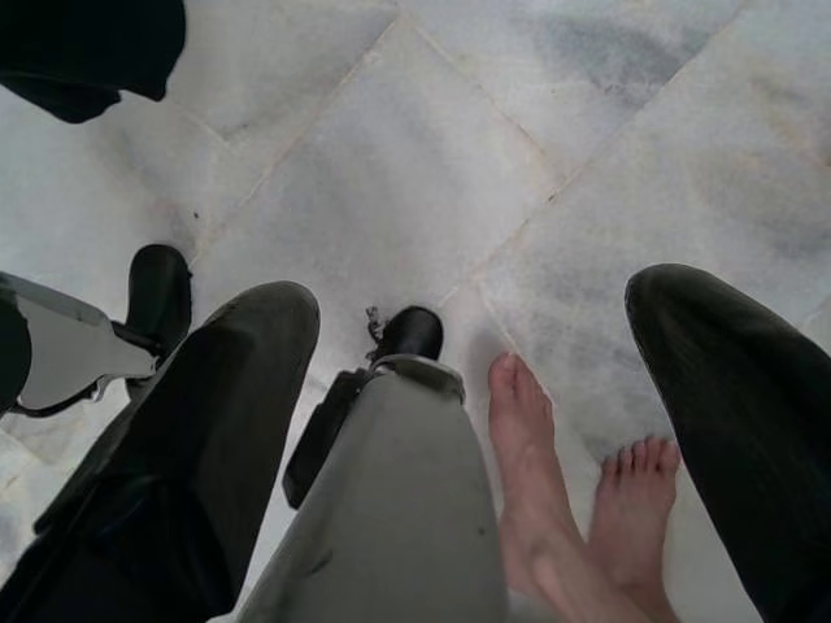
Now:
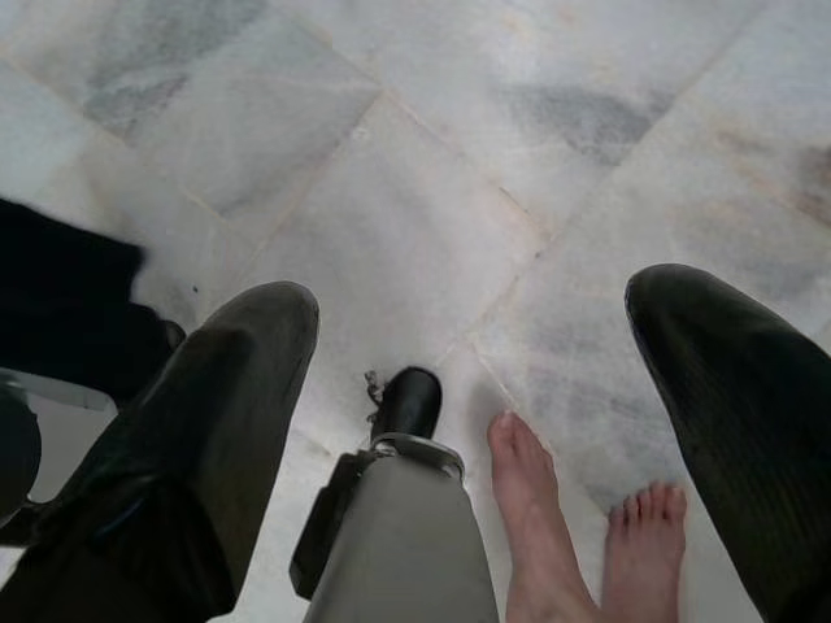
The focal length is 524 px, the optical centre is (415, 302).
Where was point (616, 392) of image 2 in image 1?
[619, 343]
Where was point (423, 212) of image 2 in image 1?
[435, 146]
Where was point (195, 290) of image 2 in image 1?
[196, 215]
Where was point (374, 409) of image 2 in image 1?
[374, 347]
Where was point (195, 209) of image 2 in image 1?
[198, 131]
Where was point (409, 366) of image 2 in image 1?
[412, 305]
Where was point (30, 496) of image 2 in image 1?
[20, 399]
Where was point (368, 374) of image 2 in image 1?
[369, 310]
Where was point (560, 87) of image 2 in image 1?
[588, 19]
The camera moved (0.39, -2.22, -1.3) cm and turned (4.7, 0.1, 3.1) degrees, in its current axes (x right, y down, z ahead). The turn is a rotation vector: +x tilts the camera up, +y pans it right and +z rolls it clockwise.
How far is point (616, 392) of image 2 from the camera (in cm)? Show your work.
Same point in image 1: (619, 343)
Lens distortion: small
Corrected for the turn = (619, 343) rotated by (-4.7, -0.1, -3.1) degrees = (623, 375)
Disparity in y = 375 - 392 = -17 px
Pixels from centre = 375 - 302 = 73 px
Depth = (focal length * move down - pixels from centre * move ahead) / disparity = (524 * (-2.22) - 73 * (-1.3)) / (-17) = (-1163.28 - (-94.9)) / (-17) = -1068.38 / (-17) = 62.8 cm
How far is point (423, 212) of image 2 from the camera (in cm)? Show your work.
Same point in image 1: (435, 146)
Lens distortion: small
Corrected for the turn = (435, 146) rotated by (-4.7, -0.1, -3.1) degrees = (427, 191)
Disparity in y = 191 - 212 = -21 px
Pixels from centre = 191 - 302 = -111 px
Depth = (focal length * move down - pixels from centre * move ahead) / disparity = (524 * (-2.22) - (-111) * (-1.3)) / (-21) = (-1163.28 - 144.3) / (-21) = -1307.58 / (-21) = 62.3 cm
